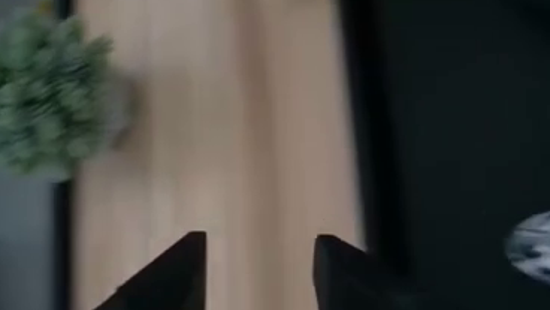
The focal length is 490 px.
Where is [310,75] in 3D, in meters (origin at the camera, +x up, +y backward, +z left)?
(0.057, -0.356, -0.024)

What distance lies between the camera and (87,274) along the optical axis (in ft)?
1.556

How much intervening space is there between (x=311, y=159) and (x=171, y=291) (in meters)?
0.272

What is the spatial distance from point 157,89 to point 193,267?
39.4 centimetres

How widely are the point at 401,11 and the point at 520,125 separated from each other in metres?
0.104

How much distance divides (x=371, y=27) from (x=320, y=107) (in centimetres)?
6.1

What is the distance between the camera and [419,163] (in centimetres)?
29.4

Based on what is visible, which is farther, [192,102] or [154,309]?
[192,102]

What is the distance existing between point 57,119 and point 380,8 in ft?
0.834

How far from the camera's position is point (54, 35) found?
384 mm

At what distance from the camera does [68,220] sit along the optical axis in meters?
0.503

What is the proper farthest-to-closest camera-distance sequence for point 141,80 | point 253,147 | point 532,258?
point 141,80 > point 253,147 > point 532,258

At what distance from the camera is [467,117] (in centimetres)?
28.4

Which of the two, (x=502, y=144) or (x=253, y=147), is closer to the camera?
(x=502, y=144)

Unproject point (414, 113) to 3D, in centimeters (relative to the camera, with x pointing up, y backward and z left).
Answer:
(2.5, -30.2, -8.3)

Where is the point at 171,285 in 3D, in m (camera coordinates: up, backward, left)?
(-0.021, -0.076, 0.017)

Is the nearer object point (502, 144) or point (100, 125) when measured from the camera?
point (502, 144)

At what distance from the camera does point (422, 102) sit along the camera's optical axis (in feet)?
0.988

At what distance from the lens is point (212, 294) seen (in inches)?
14.66

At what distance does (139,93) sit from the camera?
1.553 ft

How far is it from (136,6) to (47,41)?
0.140 m

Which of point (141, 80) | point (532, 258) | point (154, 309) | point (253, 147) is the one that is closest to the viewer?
point (154, 309)

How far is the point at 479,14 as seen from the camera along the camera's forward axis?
291 mm
